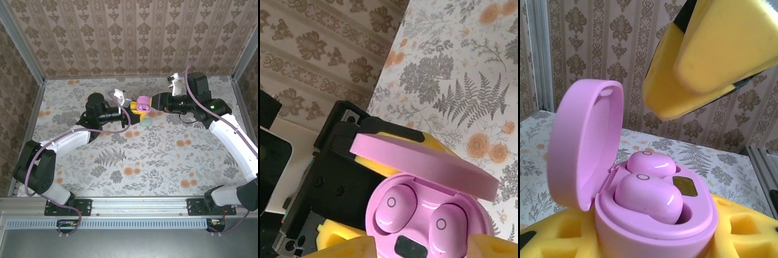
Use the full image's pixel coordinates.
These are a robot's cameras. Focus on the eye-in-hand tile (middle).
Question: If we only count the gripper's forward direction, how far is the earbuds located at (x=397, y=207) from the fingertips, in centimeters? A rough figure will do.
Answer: 4 centimetres or so.

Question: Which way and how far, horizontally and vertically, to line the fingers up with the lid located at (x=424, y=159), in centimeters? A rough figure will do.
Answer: 0 centimetres to the right and 2 centimetres up to line up with the lid located at (x=424, y=159).

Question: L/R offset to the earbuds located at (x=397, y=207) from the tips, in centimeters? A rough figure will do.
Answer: Roughly 1 centimetre to the left for the earbuds located at (x=397, y=207).

